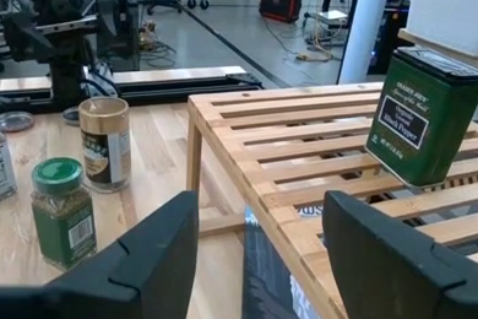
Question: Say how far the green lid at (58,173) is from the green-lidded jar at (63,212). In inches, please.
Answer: About 1.4 in apart.

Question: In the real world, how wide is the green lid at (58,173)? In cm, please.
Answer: Roughly 4.3 cm.

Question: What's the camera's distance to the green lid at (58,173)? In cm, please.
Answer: The camera is 36.2 cm from the green lid at (58,173).

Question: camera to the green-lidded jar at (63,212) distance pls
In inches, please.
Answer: About 14.3 in from the camera.

